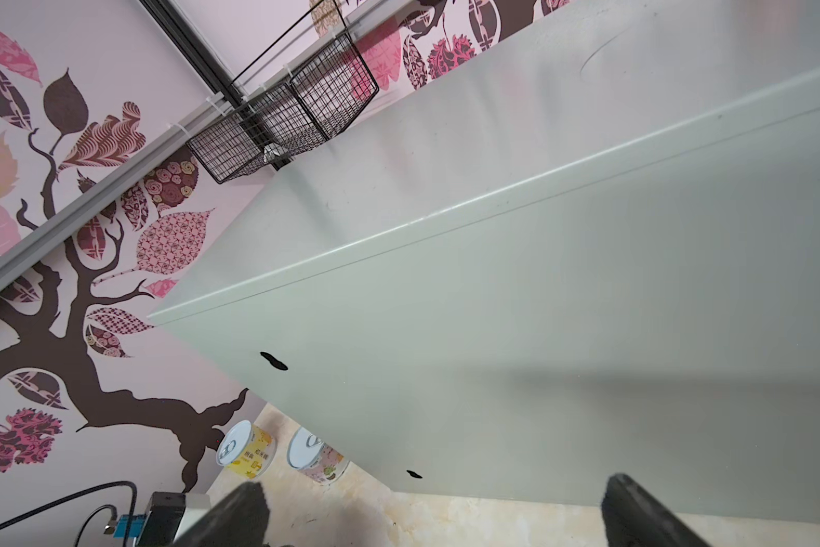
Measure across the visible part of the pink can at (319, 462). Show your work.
Real size ≈ 8.9 cm
Opposite edges: (290, 442), (339, 476)
Size in pixels = √((339 − 290)² + (476 − 442)²) = 60 px
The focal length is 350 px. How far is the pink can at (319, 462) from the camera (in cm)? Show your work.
Distance = focal length × real size / size in pixels = 350 × 8.9 / 60 = 51.9 cm
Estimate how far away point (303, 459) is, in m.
0.51
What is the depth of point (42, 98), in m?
0.54
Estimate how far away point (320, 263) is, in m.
0.18
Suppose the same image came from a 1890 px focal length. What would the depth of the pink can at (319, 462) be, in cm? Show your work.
Distance = focal length × real size / size in pixels = 1890 × 8.9 / 60 = 280.4 cm
